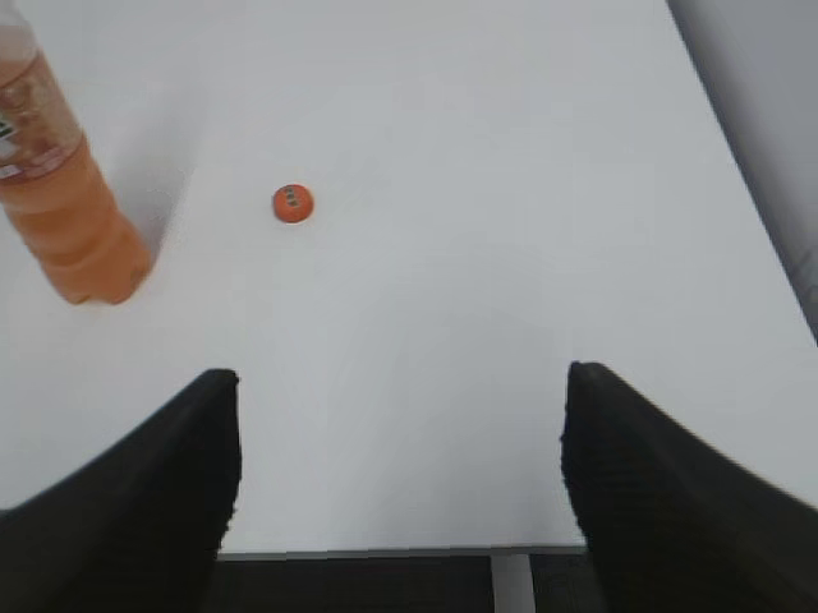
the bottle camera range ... 36.2 centimetres
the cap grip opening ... 3.0 centimetres
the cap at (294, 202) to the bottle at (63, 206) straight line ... 15.2 centimetres
